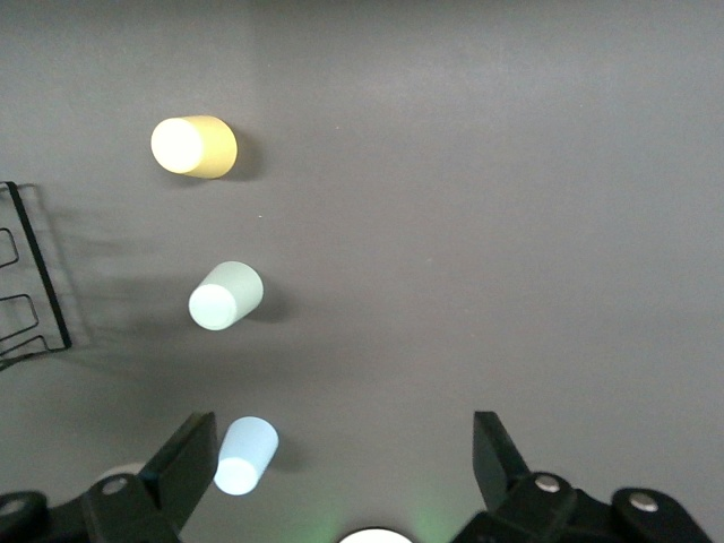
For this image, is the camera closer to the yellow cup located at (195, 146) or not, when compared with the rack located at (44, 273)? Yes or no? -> yes
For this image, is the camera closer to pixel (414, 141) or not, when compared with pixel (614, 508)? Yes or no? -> no
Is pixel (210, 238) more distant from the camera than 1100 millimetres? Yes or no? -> no
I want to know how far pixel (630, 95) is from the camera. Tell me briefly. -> 520 millimetres, roughly.
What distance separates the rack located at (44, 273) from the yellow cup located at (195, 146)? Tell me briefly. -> Straight line: 309 millimetres.
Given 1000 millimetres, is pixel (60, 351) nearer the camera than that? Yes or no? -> yes
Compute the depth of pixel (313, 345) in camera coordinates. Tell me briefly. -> Somewhere near 607 millimetres.
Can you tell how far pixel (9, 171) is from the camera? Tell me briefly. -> Approximately 553 millimetres.
